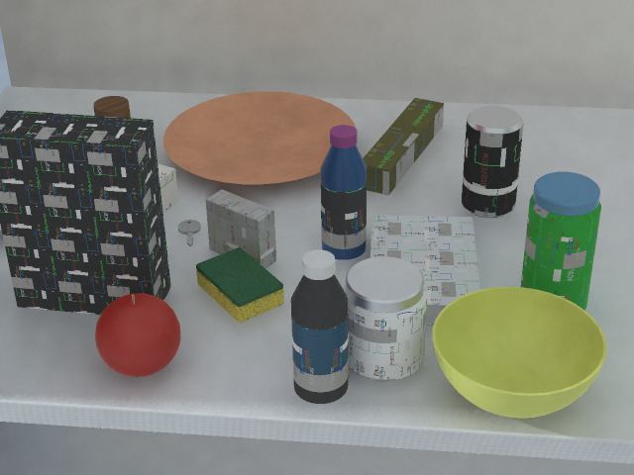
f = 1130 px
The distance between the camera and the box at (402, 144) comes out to 1.44m.
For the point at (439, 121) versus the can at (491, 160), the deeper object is the point at (439, 121).
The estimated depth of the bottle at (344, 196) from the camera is 1.25m.
